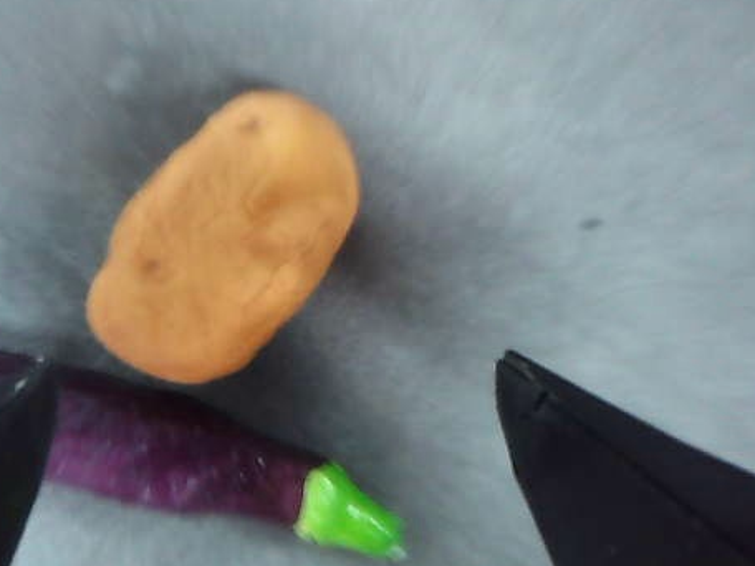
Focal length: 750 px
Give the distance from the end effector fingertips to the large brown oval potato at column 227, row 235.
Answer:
I'd put it at 8.6 cm.
